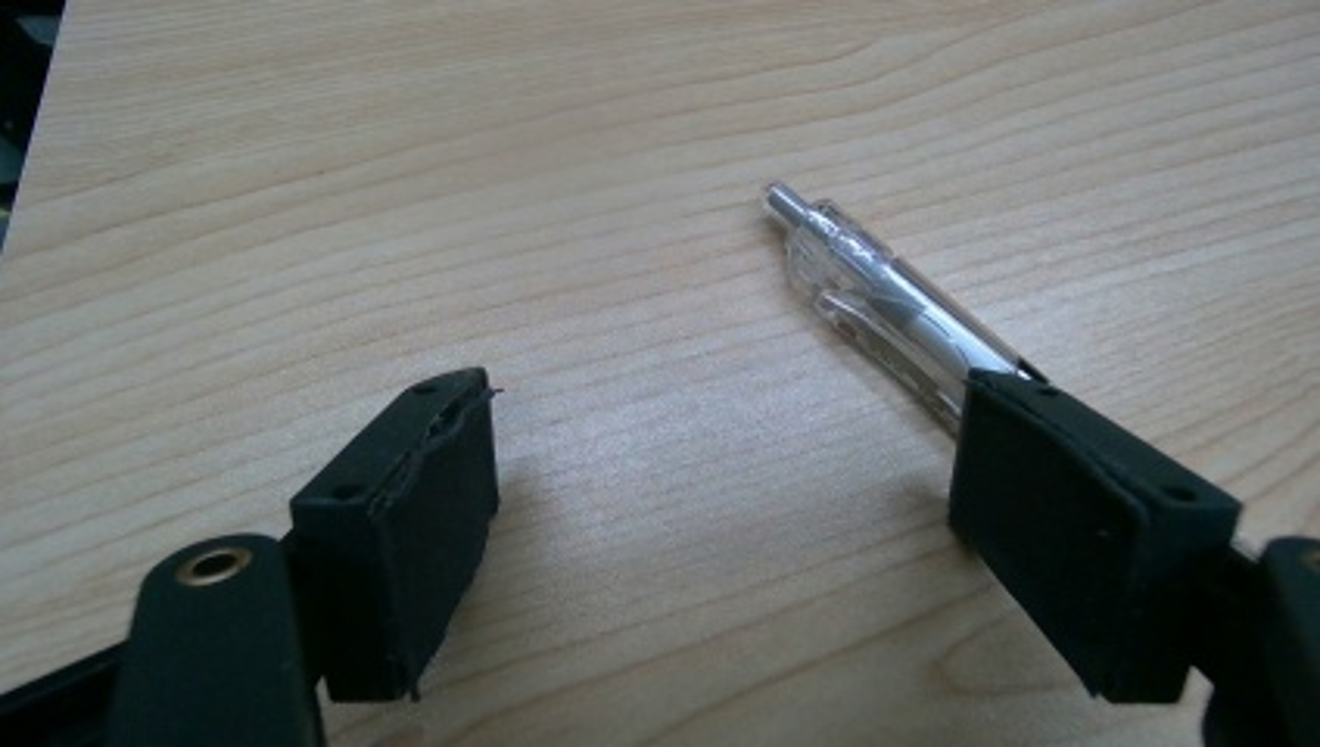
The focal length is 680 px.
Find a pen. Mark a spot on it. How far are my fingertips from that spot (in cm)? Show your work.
Where the fingertips would meet: pixel (721, 412), depth ≈ 11.2 cm
Pen: pixel (873, 297), depth ≈ 11.5 cm
Ahead = object depth - fingertip depth = 11.5 - 11.2 = 0.3 cm
Right of the fingertips ≈ 2.6 cm
Down from the fingertips ≈ -1.9 cm
Distance = √(ahead² + right² + down²) = √(0.3² + 2.6² + (-1.9)²) = 3.2 cm
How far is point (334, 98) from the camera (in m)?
0.151
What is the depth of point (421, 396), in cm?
8.2
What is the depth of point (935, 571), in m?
0.100
